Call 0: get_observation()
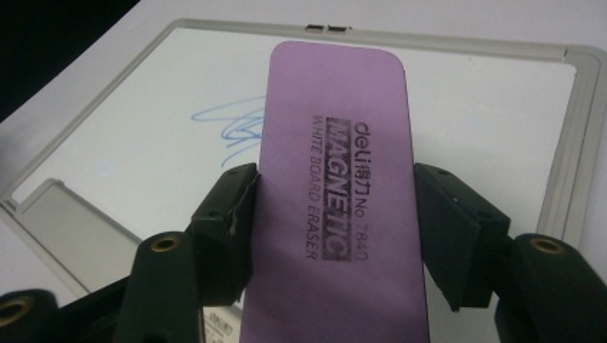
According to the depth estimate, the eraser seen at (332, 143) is 0.097 meters from the camera.
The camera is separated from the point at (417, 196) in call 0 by 0.092 meters.
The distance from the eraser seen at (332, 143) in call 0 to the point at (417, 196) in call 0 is 0.030 meters.
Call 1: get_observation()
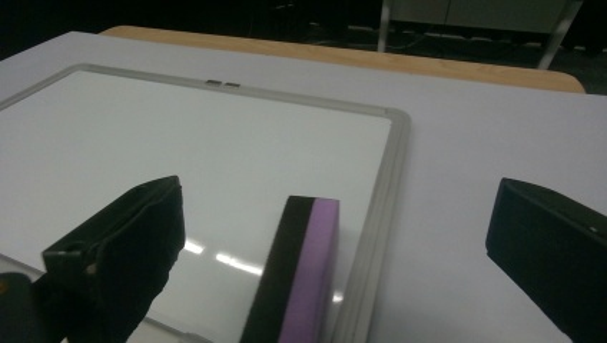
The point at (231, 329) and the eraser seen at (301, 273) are 0.067 meters apart.
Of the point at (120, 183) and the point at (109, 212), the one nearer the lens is the point at (109, 212).
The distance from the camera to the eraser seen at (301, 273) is 0.138 meters.
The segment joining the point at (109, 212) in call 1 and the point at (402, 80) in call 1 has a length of 0.361 meters.
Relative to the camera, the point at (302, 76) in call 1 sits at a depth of 0.386 meters.
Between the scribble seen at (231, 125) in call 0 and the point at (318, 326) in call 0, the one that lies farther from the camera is the scribble seen at (231, 125) in call 0.
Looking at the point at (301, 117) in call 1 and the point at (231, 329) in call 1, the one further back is the point at (301, 117) in call 1.
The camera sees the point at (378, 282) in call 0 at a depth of 0.083 meters.
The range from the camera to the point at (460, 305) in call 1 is 0.181 meters.
